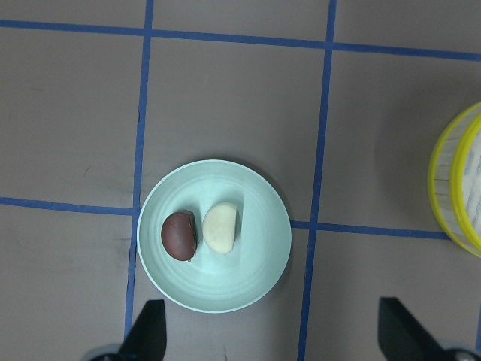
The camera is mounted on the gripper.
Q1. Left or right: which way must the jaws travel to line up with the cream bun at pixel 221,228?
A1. Left.

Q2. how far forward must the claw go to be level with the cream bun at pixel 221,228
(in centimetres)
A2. 26.8 cm.

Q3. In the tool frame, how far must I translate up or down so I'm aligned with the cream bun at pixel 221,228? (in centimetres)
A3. 2.9 cm down.

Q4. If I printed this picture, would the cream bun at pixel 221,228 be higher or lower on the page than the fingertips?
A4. Higher.

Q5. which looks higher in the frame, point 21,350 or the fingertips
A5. The fingertips.

